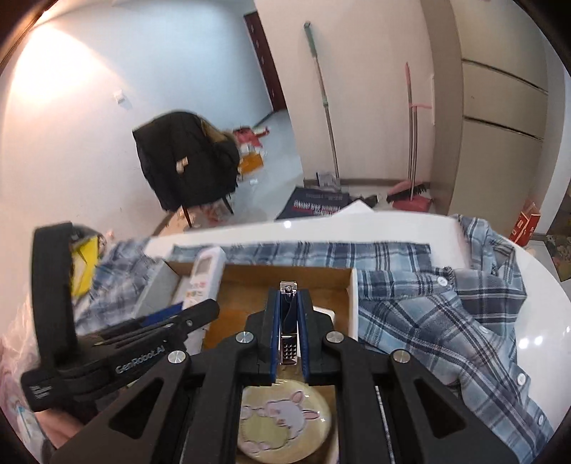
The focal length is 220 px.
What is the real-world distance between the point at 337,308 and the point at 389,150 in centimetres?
136.2

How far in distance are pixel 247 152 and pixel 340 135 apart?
104.7cm

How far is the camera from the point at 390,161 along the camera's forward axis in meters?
1.283

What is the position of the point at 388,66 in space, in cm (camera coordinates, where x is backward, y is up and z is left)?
(-84.5, 96.3, -58.2)

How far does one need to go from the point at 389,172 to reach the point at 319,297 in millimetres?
1419

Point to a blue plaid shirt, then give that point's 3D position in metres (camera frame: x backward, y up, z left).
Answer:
(446, 321), at (-0.147, -0.075, -0.146)

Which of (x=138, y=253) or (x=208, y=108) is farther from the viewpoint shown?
(x=208, y=108)

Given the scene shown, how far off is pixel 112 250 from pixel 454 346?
614 millimetres

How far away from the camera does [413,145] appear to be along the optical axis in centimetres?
94.9

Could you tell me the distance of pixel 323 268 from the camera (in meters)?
0.199

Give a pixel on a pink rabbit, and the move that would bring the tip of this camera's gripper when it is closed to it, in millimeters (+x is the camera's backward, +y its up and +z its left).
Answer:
(286, 421), offset (21, -85, 0)

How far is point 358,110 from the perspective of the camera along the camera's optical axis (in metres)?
1.108

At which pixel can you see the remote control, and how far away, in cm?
(203, 278), 19.8 cm

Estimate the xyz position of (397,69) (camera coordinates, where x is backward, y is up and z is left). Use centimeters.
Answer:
(-83.6, 94.8, -63.3)

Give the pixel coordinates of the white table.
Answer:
(535,339)

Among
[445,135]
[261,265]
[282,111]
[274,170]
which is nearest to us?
[261,265]

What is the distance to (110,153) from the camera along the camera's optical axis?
1.242 meters

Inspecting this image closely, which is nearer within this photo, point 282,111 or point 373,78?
point 373,78

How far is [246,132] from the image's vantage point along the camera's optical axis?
93.84 inches

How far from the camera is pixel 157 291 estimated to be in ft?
0.809

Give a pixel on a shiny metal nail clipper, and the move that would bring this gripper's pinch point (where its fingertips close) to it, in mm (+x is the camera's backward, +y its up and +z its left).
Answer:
[288, 321], offset (20, -7, -1)

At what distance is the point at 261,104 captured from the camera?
3354mm
